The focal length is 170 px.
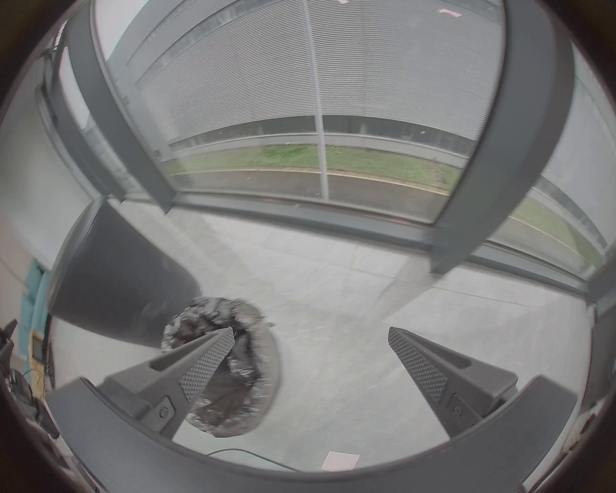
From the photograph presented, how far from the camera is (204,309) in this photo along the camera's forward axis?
254mm

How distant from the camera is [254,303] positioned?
501 mm

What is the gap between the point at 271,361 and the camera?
0.222 metres

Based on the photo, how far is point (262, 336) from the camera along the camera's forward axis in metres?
0.240
